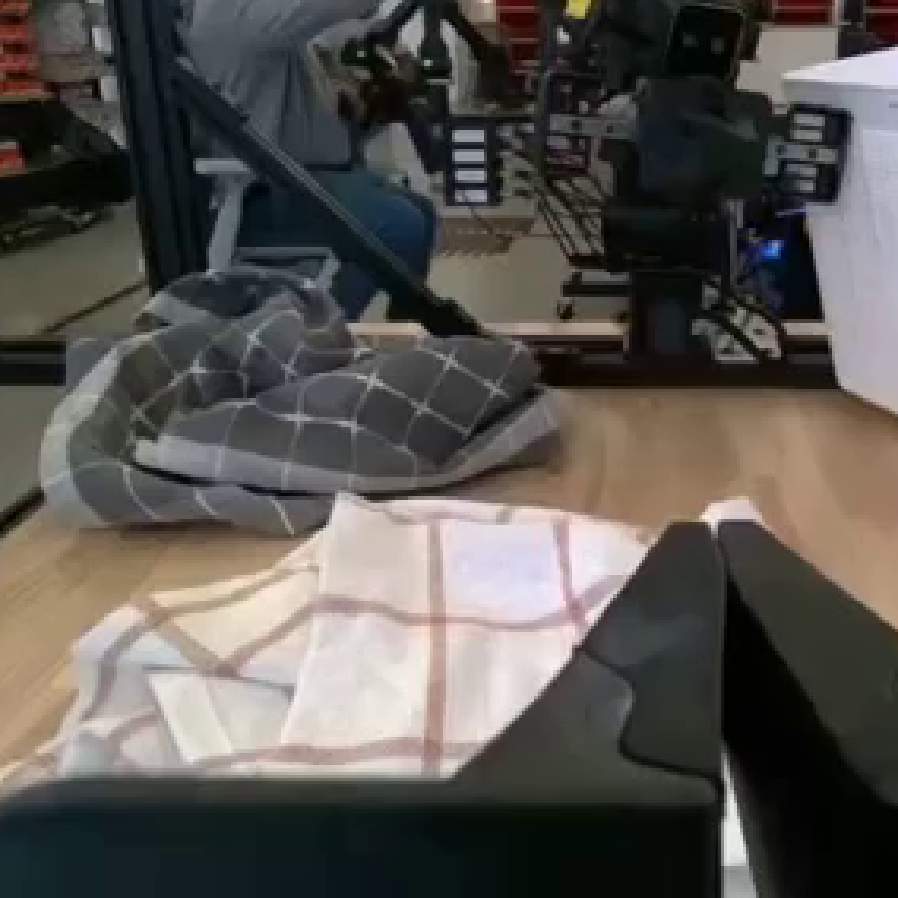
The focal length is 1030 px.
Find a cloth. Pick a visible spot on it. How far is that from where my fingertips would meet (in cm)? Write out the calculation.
Where the fingertips would meet: at (706, 588), depth ≈ 10.9 cm
Cloth: at (235, 415), depth ≈ 59.1 cm
Ahead = object depth - fingertip depth = 59.1 - 10.9 = 48.2 cm
Right of the fingertips ≈ -22.4 cm
Down from the fingertips ≈ -1.7 cm
Total distance = sqrt(ahead^2 + right^2 + down^2) = sqrt(48.2^2 + (-22.4)^2 + (-1.7)^2) = 53.2 cm
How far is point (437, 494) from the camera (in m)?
0.599
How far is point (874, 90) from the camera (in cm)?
55.5
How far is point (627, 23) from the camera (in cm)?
58.6
